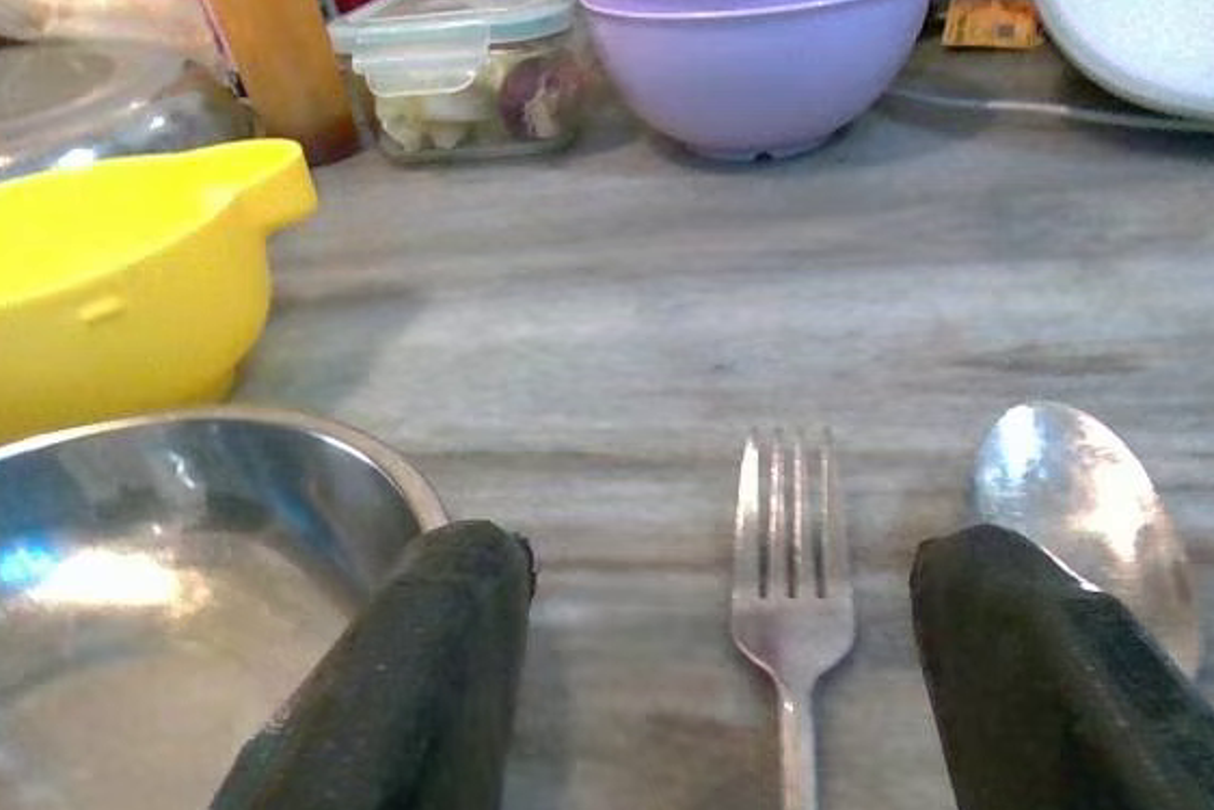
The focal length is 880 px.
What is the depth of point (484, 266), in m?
0.308
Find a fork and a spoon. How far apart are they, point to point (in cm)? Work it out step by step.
Fork: at (796, 597), depth ≈ 16.8 cm
Spoon: at (1081, 515), depth ≈ 16.2 cm
Gap across the image ≈ 5.4 cm
Depth gap = 16.8 - 16.2 = 0.6 cm
Total distance = √(gap across the image² + depth gap²) = √(5.4² + 0.6²) = 5.4 cm
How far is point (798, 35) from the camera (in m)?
0.299
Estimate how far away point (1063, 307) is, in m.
0.244
